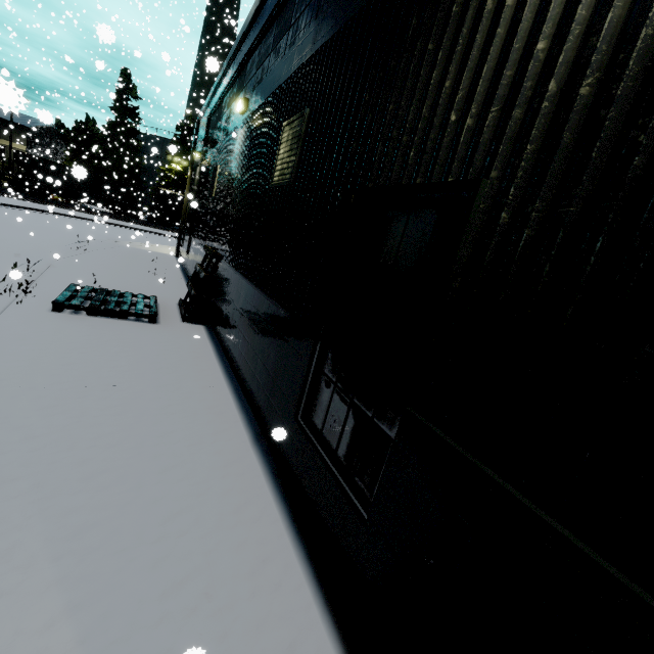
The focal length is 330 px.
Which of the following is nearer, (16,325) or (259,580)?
(259,580)

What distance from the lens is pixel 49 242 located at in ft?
49.7

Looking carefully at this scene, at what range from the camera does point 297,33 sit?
5797 mm

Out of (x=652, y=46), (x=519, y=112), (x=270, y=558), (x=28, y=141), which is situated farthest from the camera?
(x=28, y=141)

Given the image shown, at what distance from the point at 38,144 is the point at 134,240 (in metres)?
35.4

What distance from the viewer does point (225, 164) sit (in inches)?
382

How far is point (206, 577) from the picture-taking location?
2514 mm

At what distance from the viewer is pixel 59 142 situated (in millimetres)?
52594

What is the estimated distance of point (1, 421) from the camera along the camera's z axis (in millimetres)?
3482

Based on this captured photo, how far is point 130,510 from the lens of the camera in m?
2.89

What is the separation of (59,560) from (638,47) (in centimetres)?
444

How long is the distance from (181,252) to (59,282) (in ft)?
33.7

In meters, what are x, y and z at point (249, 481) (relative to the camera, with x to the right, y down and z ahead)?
(-0.85, 1.71, 3.60)

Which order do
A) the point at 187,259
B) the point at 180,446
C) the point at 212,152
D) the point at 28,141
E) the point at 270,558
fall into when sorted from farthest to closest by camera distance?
the point at 28,141
the point at 187,259
the point at 212,152
the point at 180,446
the point at 270,558

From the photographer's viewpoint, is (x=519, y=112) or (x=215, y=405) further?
(x=215, y=405)

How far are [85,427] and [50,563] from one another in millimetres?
1696

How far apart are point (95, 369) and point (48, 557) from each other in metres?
3.23

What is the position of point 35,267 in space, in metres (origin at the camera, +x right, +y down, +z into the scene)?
(-8.50, -1.74, 9.52)

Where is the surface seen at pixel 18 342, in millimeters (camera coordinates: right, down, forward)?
(-4895, 252, 5195)

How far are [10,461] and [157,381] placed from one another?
215 centimetres

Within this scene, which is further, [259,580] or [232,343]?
[232,343]

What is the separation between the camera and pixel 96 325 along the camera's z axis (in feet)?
21.9

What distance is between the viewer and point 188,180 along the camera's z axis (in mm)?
18844
